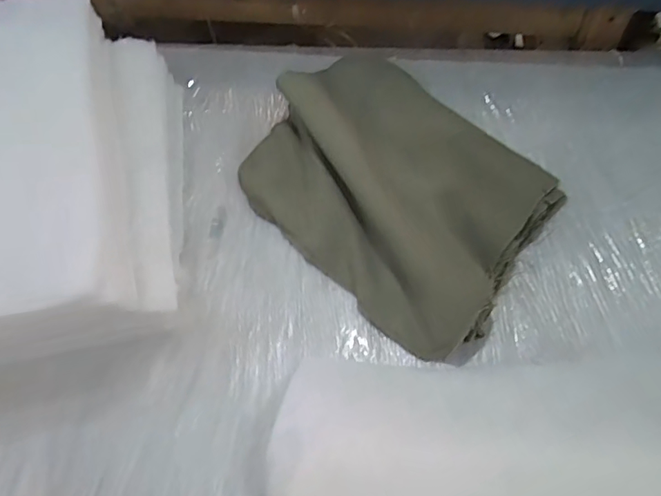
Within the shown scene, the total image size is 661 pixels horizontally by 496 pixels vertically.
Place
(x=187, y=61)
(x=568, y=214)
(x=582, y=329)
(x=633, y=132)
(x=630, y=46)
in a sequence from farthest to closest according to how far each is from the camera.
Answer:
(x=630, y=46) > (x=187, y=61) > (x=633, y=132) > (x=568, y=214) > (x=582, y=329)

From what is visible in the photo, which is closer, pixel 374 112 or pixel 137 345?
pixel 137 345

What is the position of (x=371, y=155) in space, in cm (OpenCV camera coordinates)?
(6.4, -14.2, 78.8)

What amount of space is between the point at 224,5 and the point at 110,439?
0.824 m

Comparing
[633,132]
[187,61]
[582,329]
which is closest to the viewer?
[582,329]

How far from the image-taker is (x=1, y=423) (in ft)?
2.215

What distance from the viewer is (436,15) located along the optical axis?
1.005m

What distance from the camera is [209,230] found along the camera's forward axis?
80.7 cm

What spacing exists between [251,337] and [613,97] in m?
0.770

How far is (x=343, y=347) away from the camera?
69.4 centimetres

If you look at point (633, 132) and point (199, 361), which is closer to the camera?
point (199, 361)

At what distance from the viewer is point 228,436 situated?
64.4 centimetres

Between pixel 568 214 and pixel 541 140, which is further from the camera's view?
pixel 541 140

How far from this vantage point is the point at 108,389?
0.691 metres

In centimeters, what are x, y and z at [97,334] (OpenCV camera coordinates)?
(-31.1, 11.5, 71.6)

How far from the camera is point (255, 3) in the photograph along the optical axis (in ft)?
3.429

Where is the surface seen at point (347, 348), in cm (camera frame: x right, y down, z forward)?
(2.3, 13.5, 69.3)

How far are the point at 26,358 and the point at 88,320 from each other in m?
0.085

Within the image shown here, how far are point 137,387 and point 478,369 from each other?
0.443 m

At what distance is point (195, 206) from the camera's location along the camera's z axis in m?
0.823

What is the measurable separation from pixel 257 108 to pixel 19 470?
0.653 m

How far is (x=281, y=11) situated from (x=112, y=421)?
2.660 feet

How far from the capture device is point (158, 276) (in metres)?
0.680
